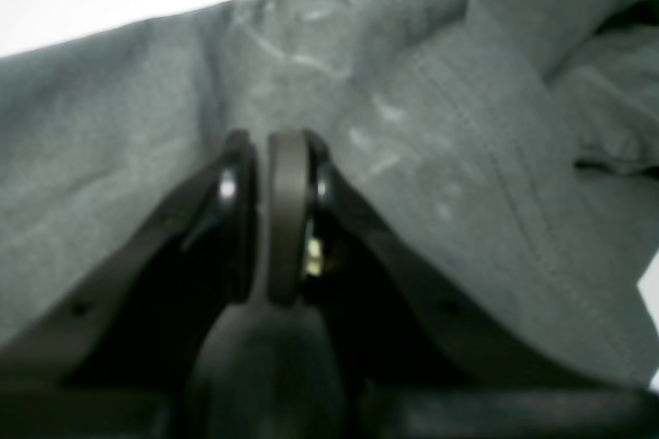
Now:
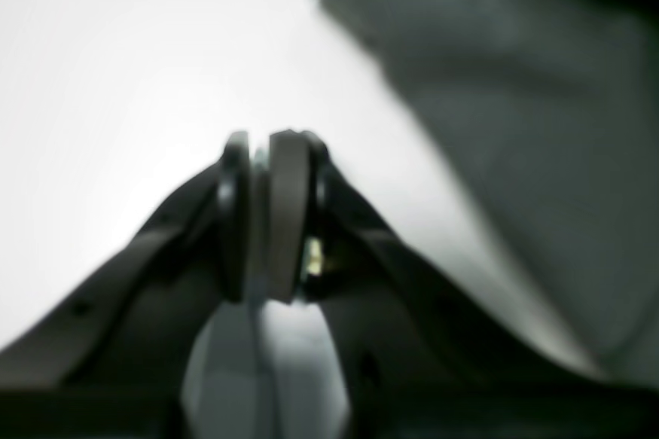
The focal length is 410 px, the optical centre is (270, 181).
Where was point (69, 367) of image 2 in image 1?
on the gripper
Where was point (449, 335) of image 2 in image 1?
on the gripper
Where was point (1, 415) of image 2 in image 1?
on the gripper
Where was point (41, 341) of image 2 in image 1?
on the gripper
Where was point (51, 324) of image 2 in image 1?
on the gripper
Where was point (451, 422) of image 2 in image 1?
on the gripper
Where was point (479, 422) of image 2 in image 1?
on the gripper
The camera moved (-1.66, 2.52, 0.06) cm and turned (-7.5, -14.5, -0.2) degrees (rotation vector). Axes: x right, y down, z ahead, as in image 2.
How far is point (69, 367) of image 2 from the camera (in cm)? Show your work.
In image 1: it moves with the camera, so can't triangulate
Estimated depth: about 5.0 cm
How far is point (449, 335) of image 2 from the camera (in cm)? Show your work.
In image 1: it moves with the camera, so can't triangulate
Estimated depth: about 5.6 cm
